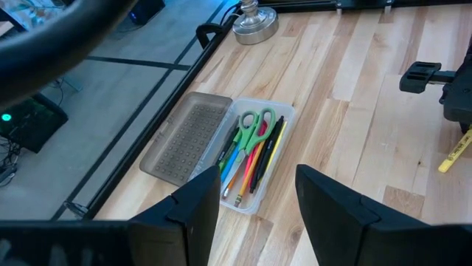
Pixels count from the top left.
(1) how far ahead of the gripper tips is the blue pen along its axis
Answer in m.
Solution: Approx. 0.319 m.
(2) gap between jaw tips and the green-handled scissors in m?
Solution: Approx. 0.339 m.
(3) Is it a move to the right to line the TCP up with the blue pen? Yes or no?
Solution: No.
